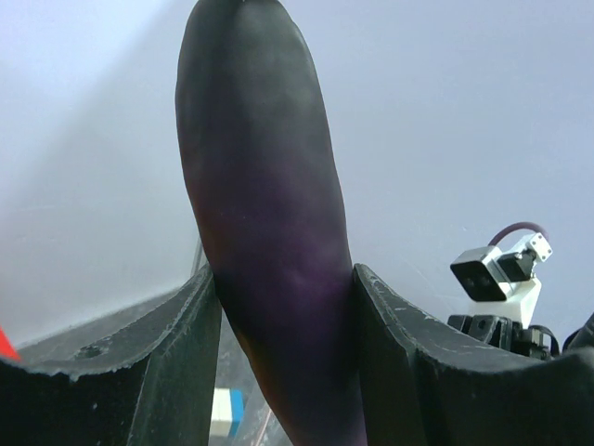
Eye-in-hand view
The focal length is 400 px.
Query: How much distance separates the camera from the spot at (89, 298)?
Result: about 30.0 in
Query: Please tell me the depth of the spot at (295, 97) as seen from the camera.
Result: about 4.5 in
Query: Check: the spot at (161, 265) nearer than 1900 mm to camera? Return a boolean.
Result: true
